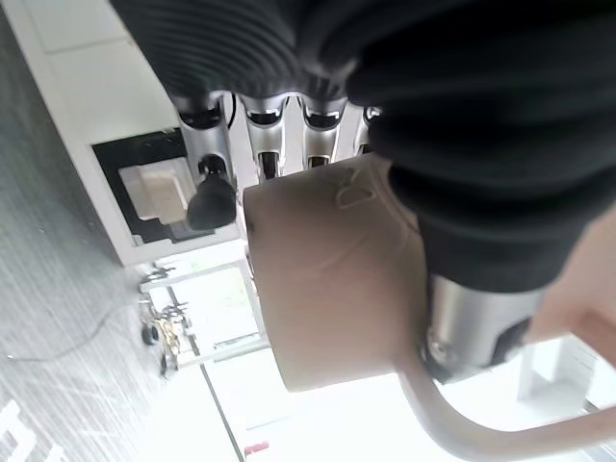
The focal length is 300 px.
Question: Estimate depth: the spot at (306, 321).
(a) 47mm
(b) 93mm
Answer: b

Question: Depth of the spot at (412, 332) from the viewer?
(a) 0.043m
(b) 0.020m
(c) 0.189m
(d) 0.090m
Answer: d

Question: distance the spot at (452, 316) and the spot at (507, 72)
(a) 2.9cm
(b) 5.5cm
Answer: b

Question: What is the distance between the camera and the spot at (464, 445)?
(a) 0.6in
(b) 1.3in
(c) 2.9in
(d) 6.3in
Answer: c

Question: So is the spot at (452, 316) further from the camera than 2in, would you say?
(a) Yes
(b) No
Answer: a

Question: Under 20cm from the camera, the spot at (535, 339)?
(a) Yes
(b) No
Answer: a

